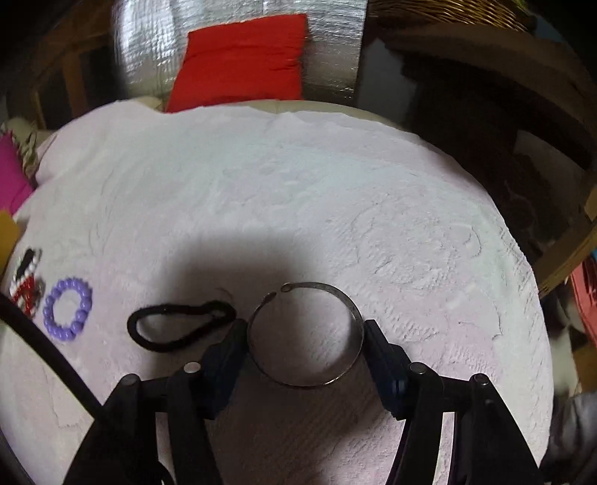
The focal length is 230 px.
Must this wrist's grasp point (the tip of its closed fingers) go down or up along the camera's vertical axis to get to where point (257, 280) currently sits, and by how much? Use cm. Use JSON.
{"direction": "up", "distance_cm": 2.6}

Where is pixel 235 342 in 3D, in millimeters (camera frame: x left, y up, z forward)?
(30, -35, 95)

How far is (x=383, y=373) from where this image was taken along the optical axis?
0.268ft

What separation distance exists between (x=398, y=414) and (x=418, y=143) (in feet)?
1.180

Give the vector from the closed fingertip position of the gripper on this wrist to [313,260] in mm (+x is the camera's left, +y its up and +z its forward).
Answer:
(-6, 38, 18)

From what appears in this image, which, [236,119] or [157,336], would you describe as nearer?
[157,336]

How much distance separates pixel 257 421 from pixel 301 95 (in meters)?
0.697

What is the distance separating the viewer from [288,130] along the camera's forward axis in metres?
0.256

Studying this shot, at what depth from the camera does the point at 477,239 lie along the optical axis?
171 millimetres

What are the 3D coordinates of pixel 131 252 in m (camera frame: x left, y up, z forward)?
(0.129, 0.009, 0.139)

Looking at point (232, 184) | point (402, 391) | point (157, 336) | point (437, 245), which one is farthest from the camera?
point (232, 184)

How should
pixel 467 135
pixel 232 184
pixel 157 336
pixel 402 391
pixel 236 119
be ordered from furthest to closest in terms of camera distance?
1. pixel 467 135
2. pixel 236 119
3. pixel 232 184
4. pixel 157 336
5. pixel 402 391

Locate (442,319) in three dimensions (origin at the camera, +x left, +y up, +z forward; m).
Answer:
(-0.089, -0.036, 0.125)

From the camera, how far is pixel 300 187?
0.188 metres

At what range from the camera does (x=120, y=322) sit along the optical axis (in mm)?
109

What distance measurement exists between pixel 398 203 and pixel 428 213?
0.100 feet

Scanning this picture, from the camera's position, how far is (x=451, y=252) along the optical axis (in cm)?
15.8

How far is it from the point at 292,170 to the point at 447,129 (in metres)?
0.670

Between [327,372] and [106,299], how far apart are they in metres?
0.154

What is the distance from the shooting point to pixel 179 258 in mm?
141

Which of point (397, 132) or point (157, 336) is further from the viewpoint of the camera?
point (397, 132)

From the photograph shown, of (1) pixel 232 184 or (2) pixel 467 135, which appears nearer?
(1) pixel 232 184

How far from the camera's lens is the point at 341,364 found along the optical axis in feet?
0.363

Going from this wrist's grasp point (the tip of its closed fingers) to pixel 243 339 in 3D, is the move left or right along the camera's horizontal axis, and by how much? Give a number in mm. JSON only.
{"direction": "left", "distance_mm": 29}

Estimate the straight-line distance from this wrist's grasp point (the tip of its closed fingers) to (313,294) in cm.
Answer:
2.0

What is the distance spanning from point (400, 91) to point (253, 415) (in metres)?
0.968

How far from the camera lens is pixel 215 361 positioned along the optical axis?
80mm
